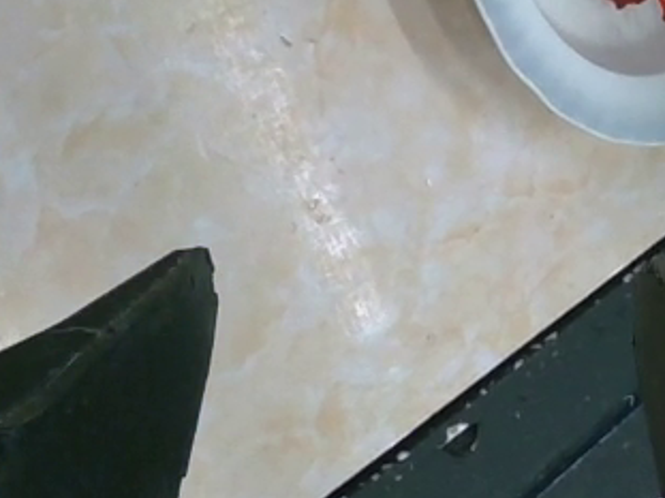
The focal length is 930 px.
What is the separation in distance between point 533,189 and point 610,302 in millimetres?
76

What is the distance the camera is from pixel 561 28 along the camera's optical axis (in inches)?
16.23

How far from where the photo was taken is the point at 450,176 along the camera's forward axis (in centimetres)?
41.0

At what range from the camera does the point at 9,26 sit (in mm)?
323

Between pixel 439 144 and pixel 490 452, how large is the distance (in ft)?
0.479

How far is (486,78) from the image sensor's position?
413mm

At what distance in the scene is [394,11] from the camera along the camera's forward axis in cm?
38.8

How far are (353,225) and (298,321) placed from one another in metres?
0.046

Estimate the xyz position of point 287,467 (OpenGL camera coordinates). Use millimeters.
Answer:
(-17, -88, -391)

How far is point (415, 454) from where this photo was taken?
1.370 feet

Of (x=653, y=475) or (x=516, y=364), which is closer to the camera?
(x=516, y=364)

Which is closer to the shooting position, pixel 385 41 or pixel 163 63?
pixel 163 63

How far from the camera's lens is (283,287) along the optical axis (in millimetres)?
381

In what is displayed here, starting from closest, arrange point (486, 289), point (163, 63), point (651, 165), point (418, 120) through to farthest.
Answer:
point (163, 63)
point (418, 120)
point (486, 289)
point (651, 165)

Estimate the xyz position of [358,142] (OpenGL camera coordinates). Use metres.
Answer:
(0.012, 0.046, -0.389)

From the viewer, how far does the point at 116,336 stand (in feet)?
0.361

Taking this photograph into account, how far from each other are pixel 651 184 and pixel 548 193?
0.069 m

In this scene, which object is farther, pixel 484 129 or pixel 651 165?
pixel 651 165

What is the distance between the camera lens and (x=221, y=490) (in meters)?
0.380

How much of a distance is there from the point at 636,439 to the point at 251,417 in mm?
210

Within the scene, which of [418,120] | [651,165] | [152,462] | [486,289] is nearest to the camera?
[152,462]

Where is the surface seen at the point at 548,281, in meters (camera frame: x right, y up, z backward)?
(0.105, -0.015, -0.443)
